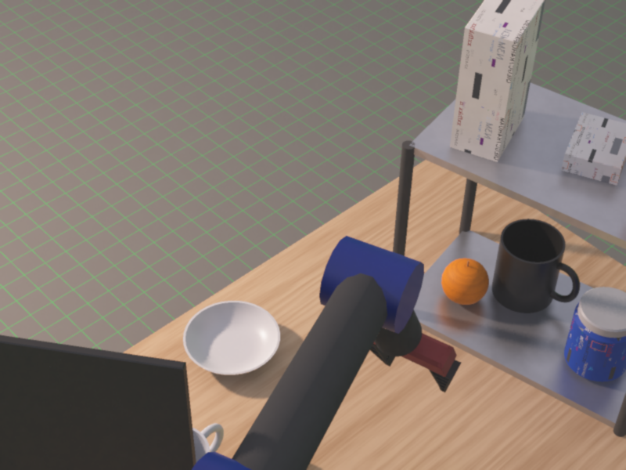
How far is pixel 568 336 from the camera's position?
1.477m

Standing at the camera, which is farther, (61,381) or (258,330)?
(258,330)

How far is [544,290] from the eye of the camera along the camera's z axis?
1532 millimetres

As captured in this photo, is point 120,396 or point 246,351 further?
point 246,351

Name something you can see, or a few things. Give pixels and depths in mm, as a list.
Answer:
- jar (598, 335): 1417 mm
- bowl (232, 338): 1529 mm

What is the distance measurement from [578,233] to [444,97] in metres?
0.572

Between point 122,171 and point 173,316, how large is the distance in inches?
19.39

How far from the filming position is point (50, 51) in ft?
10.085

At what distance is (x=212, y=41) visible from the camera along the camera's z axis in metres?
3.119

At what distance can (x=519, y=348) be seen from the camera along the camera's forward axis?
4.963 ft

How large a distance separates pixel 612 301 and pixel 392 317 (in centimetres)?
47.8

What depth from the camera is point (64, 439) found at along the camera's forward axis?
100.5 centimetres

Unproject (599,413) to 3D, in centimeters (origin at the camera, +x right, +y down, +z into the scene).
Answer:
(36.6, 22.7, 143.8)

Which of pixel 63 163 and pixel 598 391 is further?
pixel 63 163

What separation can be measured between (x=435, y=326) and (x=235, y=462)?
2.322 ft

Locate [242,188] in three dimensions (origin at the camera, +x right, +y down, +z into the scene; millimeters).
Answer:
(-167, -111, 2684)

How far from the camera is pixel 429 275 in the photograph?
1.609m

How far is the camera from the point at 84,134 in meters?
2.821
